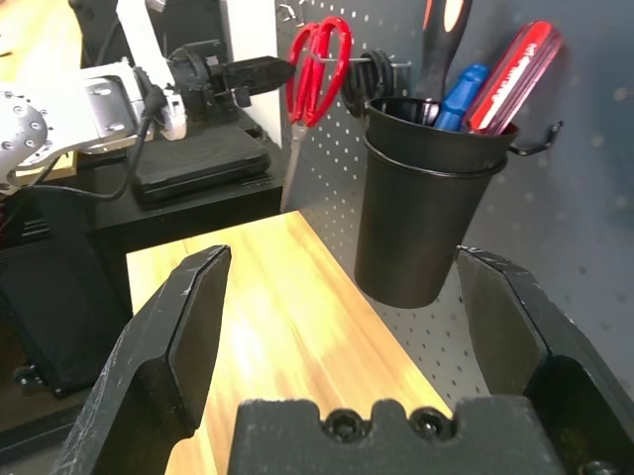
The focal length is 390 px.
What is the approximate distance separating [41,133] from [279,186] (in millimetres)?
744

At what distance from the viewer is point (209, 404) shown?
41.2 centimetres

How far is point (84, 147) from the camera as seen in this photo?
0.290 metres

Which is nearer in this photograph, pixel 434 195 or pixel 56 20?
pixel 434 195

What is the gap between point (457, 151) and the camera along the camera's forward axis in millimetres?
194

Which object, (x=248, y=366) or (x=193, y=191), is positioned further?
(x=193, y=191)

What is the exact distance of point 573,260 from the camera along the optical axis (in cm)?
24.3

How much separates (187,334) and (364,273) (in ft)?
0.604

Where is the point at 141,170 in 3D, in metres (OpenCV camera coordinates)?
(-0.400, -0.150, 0.915)

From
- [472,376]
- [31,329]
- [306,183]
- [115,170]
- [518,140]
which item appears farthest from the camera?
[115,170]

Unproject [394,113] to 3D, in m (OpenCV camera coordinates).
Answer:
(0.053, -0.079, 0.255)

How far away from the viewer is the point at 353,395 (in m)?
0.424

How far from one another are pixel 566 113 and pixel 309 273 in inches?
15.91

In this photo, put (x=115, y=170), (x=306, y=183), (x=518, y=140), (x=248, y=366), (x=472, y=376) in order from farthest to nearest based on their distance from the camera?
1. (x=115, y=170)
2. (x=306, y=183)
3. (x=248, y=366)
4. (x=472, y=376)
5. (x=518, y=140)

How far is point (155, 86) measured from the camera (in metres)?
0.297

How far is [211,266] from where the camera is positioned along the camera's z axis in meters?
0.109

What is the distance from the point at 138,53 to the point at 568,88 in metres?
0.294

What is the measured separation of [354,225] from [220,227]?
0.553 metres

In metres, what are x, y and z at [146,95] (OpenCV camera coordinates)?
(-0.127, -0.106, 0.298)

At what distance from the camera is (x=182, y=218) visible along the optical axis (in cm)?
91.7

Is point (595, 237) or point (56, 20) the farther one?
point (56, 20)

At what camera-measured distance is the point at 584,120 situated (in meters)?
0.216

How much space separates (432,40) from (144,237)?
813 mm
